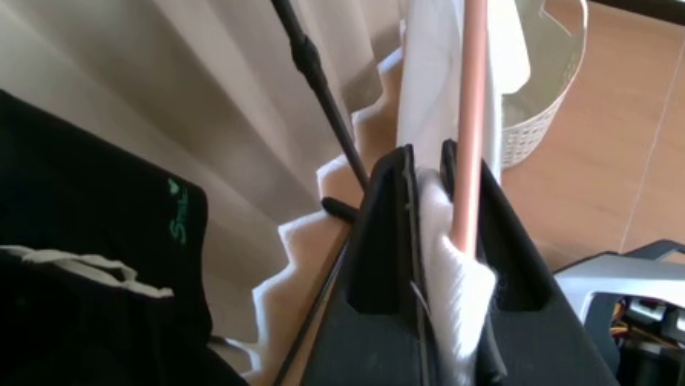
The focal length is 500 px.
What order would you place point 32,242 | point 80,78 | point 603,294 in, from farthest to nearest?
point 603,294, point 80,78, point 32,242

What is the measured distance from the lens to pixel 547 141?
1381 millimetres

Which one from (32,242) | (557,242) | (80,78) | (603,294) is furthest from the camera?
(557,242)

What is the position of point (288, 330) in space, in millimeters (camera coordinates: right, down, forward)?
(-139, 366, 1353)

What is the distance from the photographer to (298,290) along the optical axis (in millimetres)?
1391

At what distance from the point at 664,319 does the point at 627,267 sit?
0.538 ft

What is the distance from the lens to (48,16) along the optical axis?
576 millimetres

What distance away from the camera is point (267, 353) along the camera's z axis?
1342mm

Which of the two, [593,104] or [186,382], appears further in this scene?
[593,104]

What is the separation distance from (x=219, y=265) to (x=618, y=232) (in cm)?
101.7

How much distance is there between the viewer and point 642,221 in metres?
1.248

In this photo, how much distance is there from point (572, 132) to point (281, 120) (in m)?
0.835

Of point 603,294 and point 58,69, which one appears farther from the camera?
point 603,294

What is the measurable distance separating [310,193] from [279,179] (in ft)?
0.521

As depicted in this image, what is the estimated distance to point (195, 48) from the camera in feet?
2.466

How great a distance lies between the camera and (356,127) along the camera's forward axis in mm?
1504

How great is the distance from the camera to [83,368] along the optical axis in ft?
1.254

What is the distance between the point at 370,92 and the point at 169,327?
1.043m

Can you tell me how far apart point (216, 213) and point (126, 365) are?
0.630 metres

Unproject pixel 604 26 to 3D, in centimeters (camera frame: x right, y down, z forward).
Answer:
(82.0, -52.2, 145.9)

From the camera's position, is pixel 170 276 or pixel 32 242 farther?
pixel 170 276

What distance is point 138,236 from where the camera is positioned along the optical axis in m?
0.620

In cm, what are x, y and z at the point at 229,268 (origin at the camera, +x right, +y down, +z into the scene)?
(-26.6, 17.9, 121.6)
